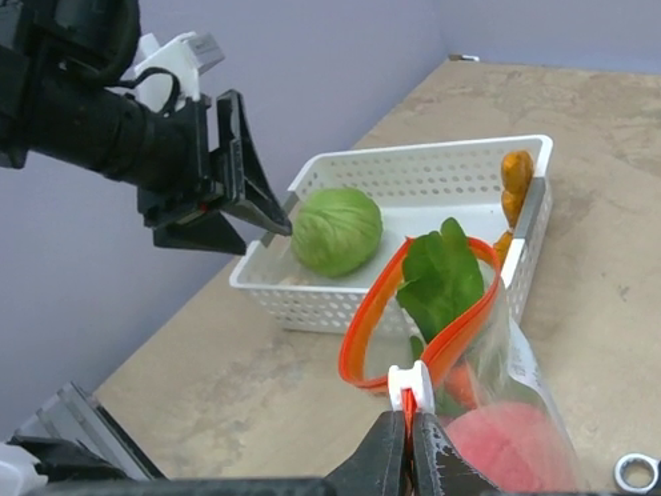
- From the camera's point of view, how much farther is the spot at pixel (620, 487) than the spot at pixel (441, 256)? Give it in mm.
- 73 mm.
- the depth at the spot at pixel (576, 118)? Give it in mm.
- 688 mm.
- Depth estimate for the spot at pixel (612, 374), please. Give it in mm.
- 431 mm.
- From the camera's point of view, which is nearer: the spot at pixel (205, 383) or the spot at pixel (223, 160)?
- The spot at pixel (223, 160).
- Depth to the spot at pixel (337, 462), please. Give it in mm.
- 493 mm.
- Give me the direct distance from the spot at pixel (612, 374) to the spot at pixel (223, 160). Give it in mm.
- 349 mm.
